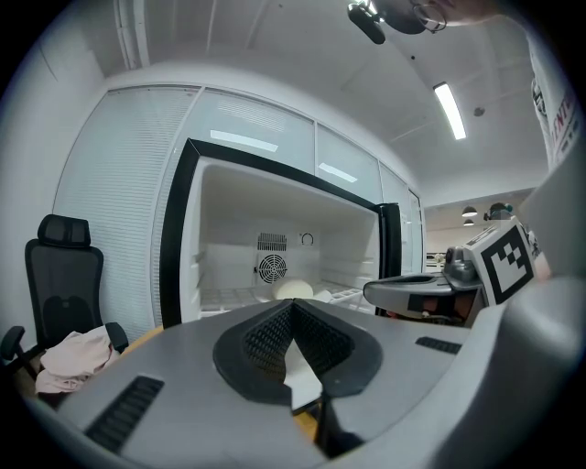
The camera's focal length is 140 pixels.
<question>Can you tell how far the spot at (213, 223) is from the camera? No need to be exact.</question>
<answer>~12 inches</answer>
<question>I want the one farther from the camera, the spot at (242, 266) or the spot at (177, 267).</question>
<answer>the spot at (242, 266)</answer>
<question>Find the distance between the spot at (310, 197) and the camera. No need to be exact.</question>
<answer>~9 inches</answer>
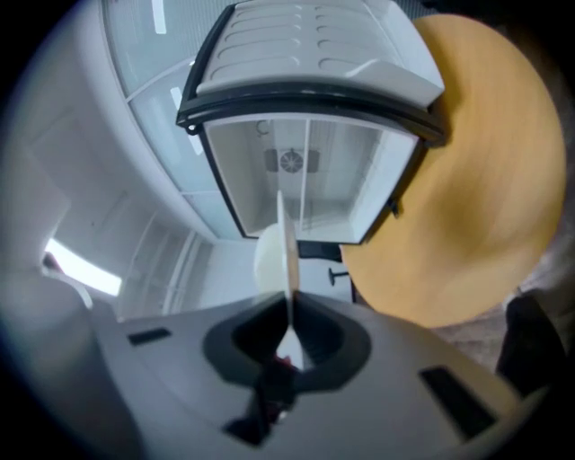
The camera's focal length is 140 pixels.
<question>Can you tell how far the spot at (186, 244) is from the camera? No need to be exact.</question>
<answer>~70 inches</answer>
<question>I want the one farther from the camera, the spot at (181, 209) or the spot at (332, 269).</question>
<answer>the spot at (332, 269)</answer>
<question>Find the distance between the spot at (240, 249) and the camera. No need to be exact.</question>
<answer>~89 inches</answer>
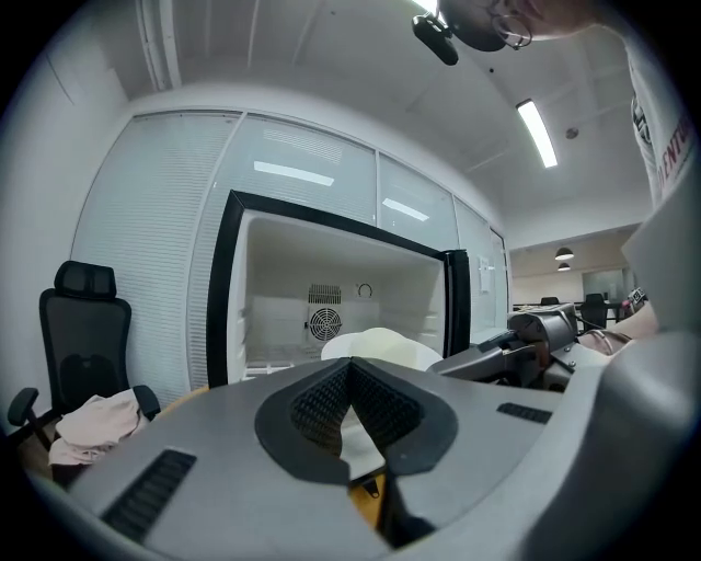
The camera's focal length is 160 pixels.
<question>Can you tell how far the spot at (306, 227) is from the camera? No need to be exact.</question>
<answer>~7 inches</answer>
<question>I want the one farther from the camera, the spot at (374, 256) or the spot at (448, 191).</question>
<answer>the spot at (448, 191)</answer>
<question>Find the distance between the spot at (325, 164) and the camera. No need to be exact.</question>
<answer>~38 inches</answer>
